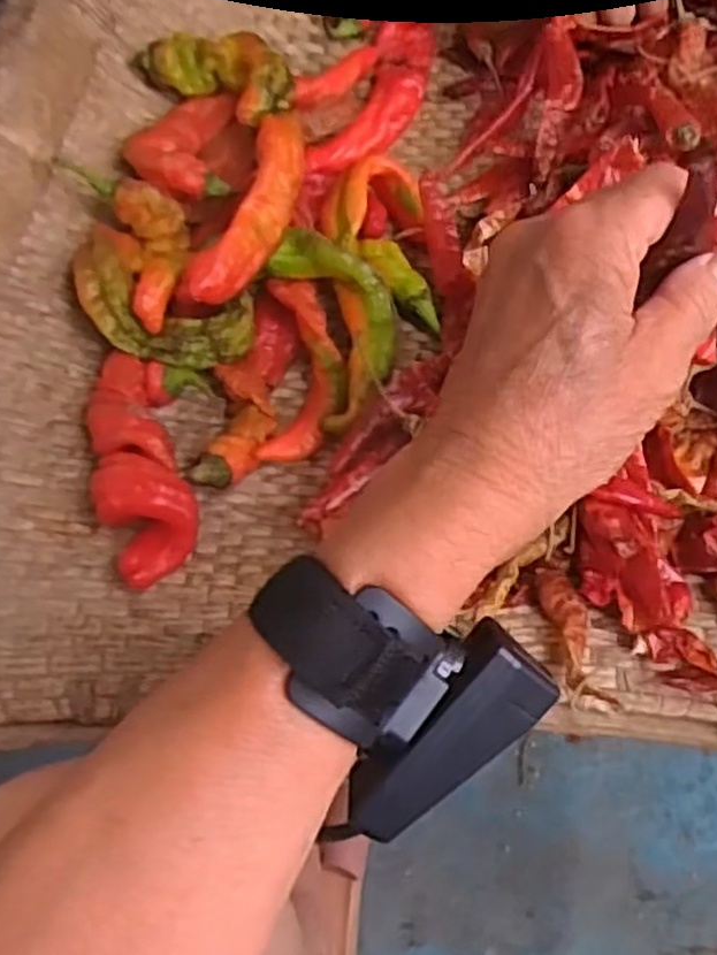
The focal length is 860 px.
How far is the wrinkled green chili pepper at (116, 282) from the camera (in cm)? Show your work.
Opposite edges: (72, 261), (249, 347)
Physical span ≈ 8.8 cm
Apparent span = sqrt((249 - 72)^2 + (347 - 261)^2) = 197 px
Distance from the camera = focal length * physical span / apparent span = 860 * 8.8 / 197 = 38.4 cm
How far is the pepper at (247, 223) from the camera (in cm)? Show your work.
Opposite edges: (300, 120), (205, 305)
Physical span ≈ 9.6 cm
Apparent span = sqrt((300 - 205)^2 + (305 - 120)^2) = 208 px
Distance from the camera = focal length * physical span / apparent span = 860 * 9.6 / 208 = 39.7 cm
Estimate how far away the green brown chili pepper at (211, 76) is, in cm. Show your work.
Opposite edges: (141, 50), (289, 108)
Physical span ≈ 8.1 cm
Apparent span = sqrt((289 - 141)^2 + (108 - 50)^2) = 159 px
Distance from the camera = focal length * physical span / apparent span = 860 * 8.1 / 159 = 43.8 cm
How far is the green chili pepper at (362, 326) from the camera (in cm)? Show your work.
Opposite edges: (288, 229), (357, 412)
Physical span ≈ 9.3 cm
Apparent span = sqrt((357 - 288)^2 + (412 - 229)^2) = 196 px
Distance from the camera = focal length * physical span / apparent span = 860 * 9.3 / 196 = 40.8 cm
